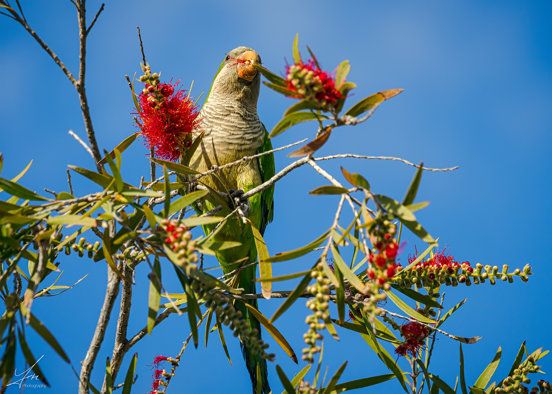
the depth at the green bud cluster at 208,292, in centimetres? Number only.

38.4

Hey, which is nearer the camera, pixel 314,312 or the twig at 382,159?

pixel 314,312

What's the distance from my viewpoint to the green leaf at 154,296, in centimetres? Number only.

39.0

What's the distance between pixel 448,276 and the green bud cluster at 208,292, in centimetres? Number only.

25.1

